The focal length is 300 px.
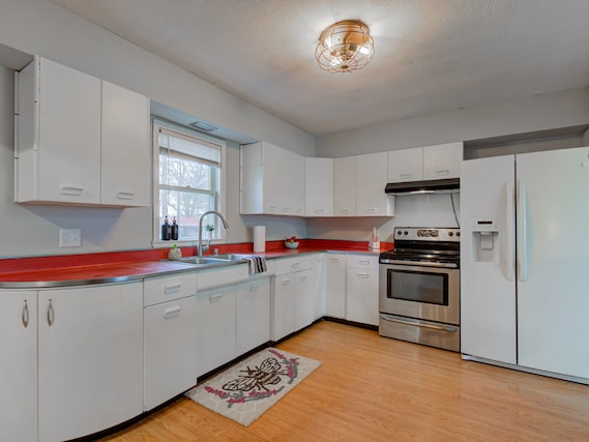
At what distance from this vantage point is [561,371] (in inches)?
99.0

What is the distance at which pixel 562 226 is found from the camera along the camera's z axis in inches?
99.0

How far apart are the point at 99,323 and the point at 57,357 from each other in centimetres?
23

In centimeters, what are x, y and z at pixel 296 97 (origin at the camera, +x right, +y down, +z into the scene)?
(2, -127, 310)

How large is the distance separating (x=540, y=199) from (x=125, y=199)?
10.7 feet

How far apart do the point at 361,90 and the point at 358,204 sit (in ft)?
4.76

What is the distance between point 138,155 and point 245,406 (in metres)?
1.87

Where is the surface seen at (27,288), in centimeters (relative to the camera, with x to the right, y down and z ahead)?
(-133, 34, 145)

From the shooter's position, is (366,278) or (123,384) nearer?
(123,384)

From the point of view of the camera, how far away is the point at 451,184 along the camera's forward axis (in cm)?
327

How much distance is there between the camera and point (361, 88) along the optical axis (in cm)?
290

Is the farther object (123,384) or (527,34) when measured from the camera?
(527,34)

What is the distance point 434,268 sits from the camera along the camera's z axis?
3.12 m

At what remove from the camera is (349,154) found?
166 inches

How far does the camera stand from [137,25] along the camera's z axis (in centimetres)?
195

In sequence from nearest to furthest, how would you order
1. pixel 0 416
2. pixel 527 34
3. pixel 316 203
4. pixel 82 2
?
1. pixel 0 416
2. pixel 82 2
3. pixel 527 34
4. pixel 316 203

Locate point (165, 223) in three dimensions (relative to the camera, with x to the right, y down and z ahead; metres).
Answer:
(-1.15, 0.02, 2.63)

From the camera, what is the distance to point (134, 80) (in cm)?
216

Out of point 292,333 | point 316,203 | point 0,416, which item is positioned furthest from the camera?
point 316,203

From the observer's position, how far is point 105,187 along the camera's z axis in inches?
74.6

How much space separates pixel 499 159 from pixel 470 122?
87 centimetres

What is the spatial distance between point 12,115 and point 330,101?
8.62 feet
